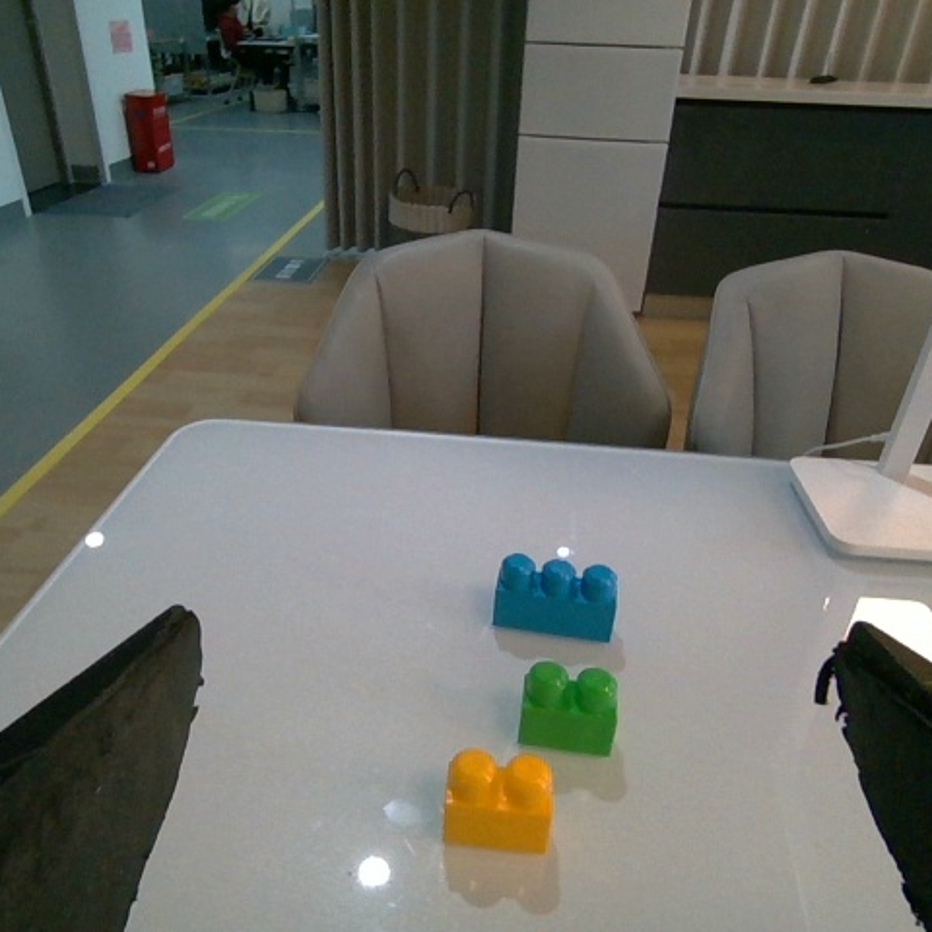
What does the blue brick @ (558, 602) measure lengthwise? -> 9.2cm.
How far does the camera sit from the blue brick @ (558, 602)? -> 59.7cm.
